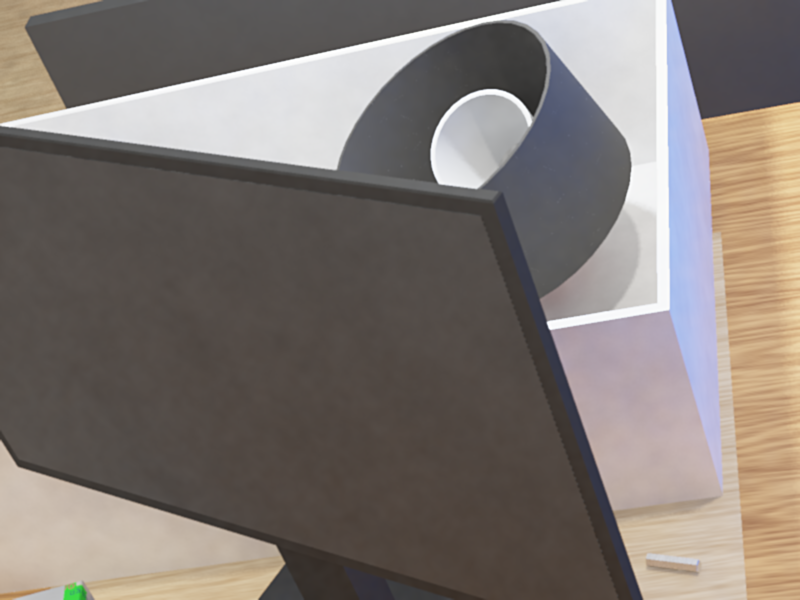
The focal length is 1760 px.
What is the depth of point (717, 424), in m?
1.23
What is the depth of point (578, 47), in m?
1.43
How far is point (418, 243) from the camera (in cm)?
79.7
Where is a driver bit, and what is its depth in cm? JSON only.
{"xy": [673, 563], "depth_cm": 114.8}
